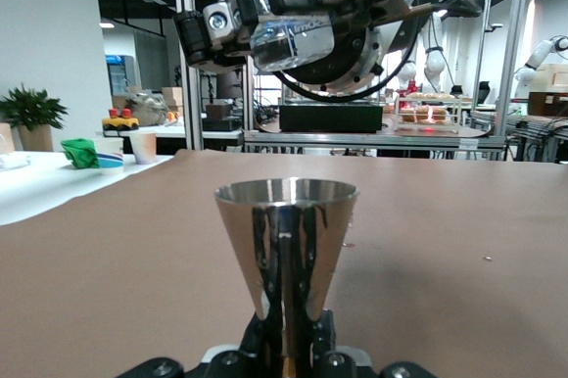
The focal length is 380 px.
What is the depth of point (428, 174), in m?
0.933
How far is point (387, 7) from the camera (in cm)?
21.8
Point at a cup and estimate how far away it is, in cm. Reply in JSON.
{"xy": [110, 148], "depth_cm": 91.5}
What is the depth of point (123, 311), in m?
0.346
